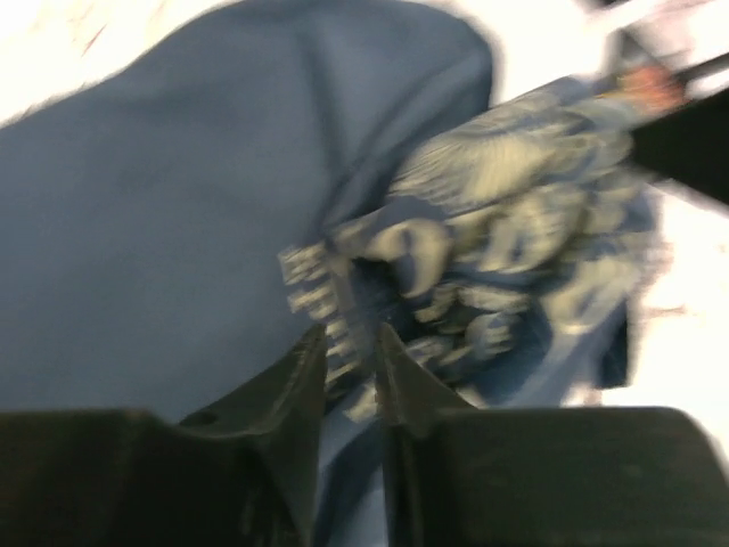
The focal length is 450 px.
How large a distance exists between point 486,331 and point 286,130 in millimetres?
124

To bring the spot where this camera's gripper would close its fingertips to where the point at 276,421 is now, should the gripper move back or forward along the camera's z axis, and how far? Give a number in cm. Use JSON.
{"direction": "back", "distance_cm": 7.2}

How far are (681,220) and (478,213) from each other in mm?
229

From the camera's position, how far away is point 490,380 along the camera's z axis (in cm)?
17.7

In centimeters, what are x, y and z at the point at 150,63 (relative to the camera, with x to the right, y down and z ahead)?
(-8.8, -8.6, 18.0)

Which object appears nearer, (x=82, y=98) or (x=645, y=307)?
(x=82, y=98)

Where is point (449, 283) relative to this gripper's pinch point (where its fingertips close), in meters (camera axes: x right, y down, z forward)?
(0.040, -0.017, 0.034)

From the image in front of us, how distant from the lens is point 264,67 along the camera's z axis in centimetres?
19.8

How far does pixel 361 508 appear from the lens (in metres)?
0.189

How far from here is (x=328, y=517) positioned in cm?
19.2

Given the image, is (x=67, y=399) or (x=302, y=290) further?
(x=302, y=290)

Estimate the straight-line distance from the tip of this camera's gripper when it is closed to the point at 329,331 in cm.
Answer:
5.4

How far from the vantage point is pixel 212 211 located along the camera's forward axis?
186 mm

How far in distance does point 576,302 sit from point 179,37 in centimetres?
19.5

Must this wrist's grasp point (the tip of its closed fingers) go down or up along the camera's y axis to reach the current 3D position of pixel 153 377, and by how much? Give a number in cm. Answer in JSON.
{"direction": "down", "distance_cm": 2.0}

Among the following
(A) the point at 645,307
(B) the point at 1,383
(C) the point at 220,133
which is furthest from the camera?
(A) the point at 645,307

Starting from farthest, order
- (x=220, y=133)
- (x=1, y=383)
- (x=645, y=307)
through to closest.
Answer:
1. (x=645, y=307)
2. (x=220, y=133)
3. (x=1, y=383)

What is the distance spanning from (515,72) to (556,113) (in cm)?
9.3

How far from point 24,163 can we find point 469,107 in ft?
0.671

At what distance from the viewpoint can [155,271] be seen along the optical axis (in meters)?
0.176

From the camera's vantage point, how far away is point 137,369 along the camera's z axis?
0.565 feet

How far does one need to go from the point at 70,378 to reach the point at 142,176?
8.1 centimetres

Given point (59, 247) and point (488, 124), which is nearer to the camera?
point (59, 247)

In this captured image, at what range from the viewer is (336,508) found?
193 mm

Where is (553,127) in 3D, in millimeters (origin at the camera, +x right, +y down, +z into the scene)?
(74, -59, 177)

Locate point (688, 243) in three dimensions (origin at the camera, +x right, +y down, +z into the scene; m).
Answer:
(0.231, -0.023, 0.318)

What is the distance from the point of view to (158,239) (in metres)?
0.177
